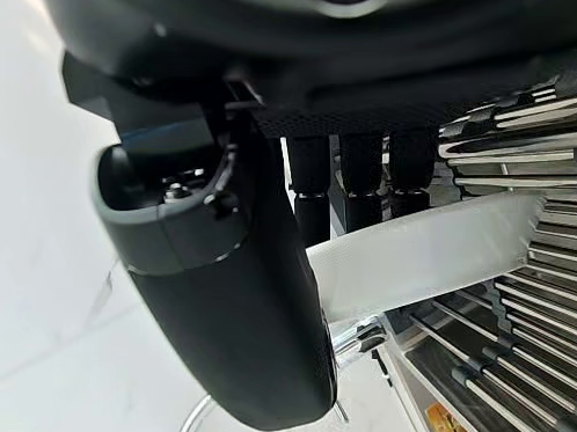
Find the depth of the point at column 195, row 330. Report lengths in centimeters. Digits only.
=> 7.3
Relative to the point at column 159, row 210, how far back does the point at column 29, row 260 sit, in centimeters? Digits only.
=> 40.2
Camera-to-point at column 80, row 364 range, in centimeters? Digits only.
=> 48.5
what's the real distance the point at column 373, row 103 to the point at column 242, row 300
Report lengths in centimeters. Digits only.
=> 4.8
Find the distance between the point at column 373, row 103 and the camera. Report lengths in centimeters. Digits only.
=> 7.1
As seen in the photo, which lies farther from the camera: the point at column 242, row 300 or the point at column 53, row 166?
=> point at column 53, row 166
